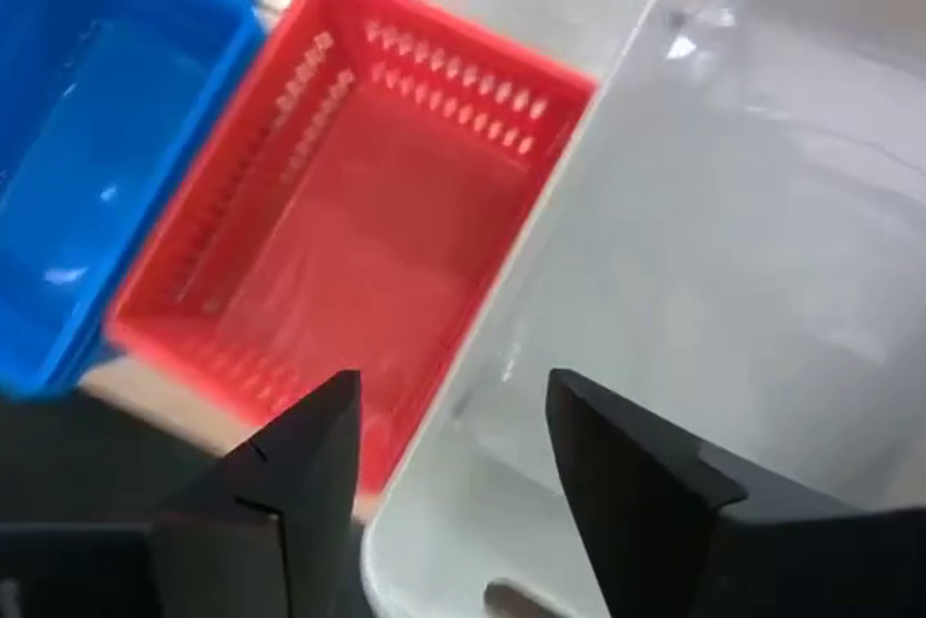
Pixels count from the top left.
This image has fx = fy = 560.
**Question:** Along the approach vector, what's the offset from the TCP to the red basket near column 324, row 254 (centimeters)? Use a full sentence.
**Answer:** In the pointing direction, the distance still to close between the jaws and the red basket near column 324, row 254 is 18.8 cm.

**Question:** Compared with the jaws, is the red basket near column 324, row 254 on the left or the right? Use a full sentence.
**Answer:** To center on the red basket near column 324, row 254, the arm must translate left.

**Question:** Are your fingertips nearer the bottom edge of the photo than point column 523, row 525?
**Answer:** No.

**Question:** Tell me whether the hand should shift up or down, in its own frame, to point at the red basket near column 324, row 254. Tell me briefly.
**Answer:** Move the gripper down.

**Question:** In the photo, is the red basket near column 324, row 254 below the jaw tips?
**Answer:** No.

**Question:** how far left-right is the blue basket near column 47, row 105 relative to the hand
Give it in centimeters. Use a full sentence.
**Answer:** Lining my fingers up with the blue basket near column 47, row 105 takes a sideways move of 22.6 cm left.

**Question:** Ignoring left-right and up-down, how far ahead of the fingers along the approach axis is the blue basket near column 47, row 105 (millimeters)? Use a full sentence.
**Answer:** The forward offset of the blue basket near column 47, row 105 from the gripper's fingertips along the gripper's axis is 248 mm.

